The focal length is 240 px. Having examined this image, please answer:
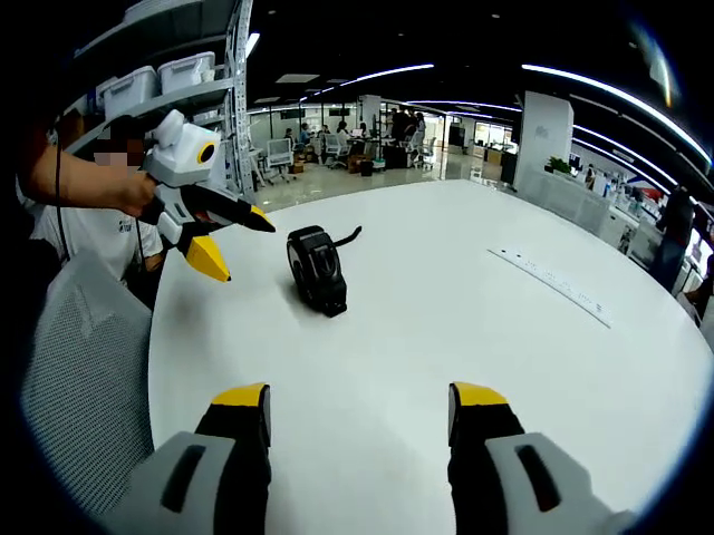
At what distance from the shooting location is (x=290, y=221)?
52.2 cm

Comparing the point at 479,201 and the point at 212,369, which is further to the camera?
the point at 479,201

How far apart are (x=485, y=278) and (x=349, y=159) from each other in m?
4.547

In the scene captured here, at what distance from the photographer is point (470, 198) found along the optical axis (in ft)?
2.301

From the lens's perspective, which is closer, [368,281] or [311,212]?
[368,281]

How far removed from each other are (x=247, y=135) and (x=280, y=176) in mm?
3690

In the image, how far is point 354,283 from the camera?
1.071 feet

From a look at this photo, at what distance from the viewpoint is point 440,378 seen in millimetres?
202

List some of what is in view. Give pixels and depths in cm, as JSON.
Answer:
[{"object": "tape measure", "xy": [318, 269], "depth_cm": 25.5}]

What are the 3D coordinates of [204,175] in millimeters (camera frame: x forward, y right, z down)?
(220, -187, -120)

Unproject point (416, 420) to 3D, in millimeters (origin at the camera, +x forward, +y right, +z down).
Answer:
(169, 47, 123)

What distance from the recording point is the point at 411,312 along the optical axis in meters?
0.278

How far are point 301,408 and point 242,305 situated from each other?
170 mm

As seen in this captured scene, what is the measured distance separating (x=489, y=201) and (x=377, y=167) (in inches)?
162.03

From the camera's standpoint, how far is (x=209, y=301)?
29.3 cm

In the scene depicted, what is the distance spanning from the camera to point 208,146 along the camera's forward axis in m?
0.187

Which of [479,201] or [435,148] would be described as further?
[435,148]

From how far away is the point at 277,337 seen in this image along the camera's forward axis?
0.246 m
